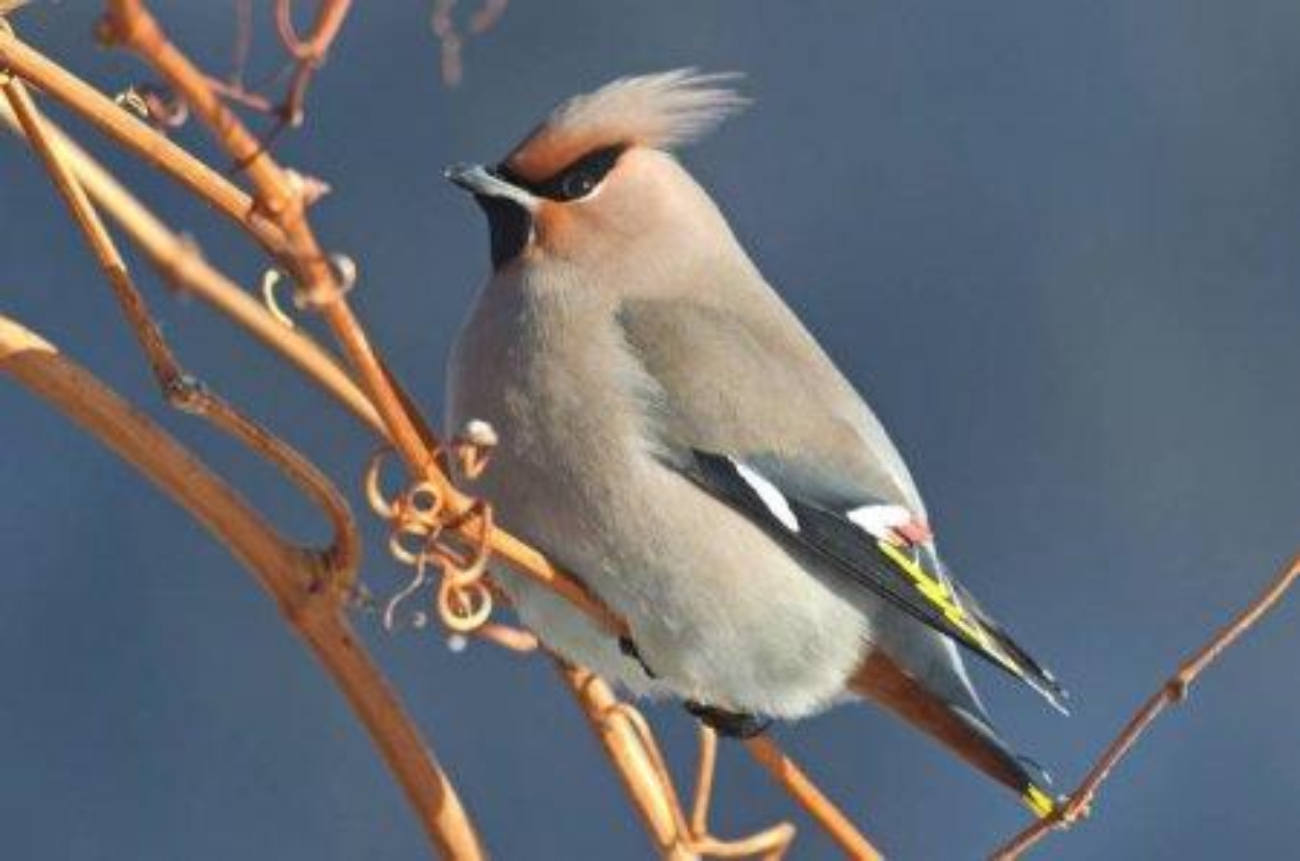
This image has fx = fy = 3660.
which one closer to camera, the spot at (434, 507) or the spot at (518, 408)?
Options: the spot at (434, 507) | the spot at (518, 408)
the spot at (434, 507)

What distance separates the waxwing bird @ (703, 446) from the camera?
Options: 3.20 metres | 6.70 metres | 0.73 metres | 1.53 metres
0.73 metres

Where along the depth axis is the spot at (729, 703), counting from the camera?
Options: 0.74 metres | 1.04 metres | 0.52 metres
0.74 metres

